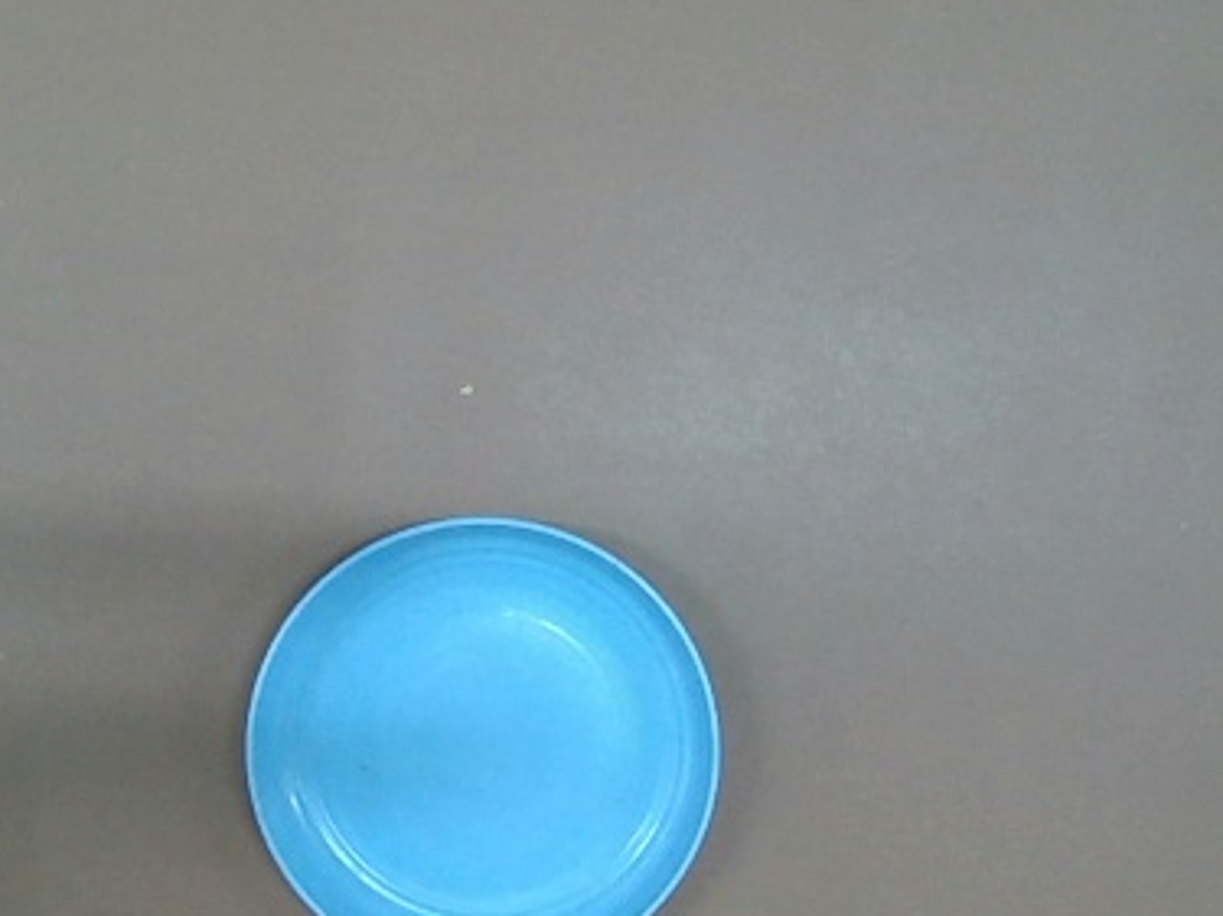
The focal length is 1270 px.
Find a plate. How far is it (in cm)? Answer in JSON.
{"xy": [484, 718], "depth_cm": 54.4}
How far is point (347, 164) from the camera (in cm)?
52.9
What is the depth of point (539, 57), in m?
0.526
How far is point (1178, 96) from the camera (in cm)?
53.2
